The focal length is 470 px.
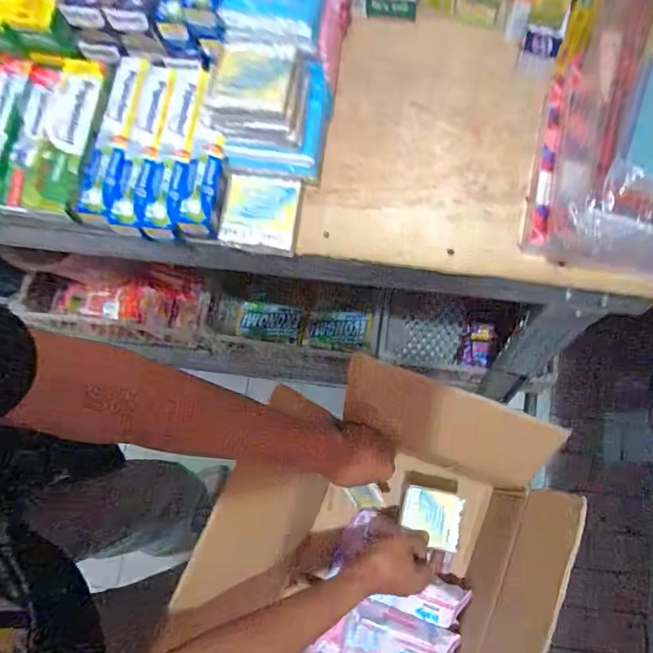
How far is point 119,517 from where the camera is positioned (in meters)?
0.618

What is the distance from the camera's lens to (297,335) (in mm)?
1173

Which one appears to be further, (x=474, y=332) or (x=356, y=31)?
(x=474, y=332)

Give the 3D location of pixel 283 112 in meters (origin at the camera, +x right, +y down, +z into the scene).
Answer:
(-0.032, -0.191, 0.485)

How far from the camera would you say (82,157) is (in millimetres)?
559

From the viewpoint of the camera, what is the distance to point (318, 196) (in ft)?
1.798

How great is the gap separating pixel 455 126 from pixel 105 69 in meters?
0.384

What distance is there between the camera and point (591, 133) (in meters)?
0.451

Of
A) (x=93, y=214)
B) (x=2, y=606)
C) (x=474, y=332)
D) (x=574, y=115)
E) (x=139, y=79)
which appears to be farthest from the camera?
(x=474, y=332)

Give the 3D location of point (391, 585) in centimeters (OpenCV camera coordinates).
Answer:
(7.5, 29.5, 48.6)

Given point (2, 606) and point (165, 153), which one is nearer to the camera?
point (2, 606)

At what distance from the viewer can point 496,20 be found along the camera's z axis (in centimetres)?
58.8

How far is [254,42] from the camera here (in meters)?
0.522

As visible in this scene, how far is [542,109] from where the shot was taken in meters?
0.539

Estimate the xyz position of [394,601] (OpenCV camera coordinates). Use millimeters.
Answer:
(99, 395, 610)

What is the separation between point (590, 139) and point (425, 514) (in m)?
0.466

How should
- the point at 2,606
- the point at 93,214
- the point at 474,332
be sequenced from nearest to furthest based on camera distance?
the point at 2,606 < the point at 93,214 < the point at 474,332

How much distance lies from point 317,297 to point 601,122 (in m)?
0.805

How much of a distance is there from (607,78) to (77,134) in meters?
0.544

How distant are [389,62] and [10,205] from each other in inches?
17.01

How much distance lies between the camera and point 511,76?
0.571m

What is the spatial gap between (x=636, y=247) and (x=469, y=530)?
50.0 centimetres
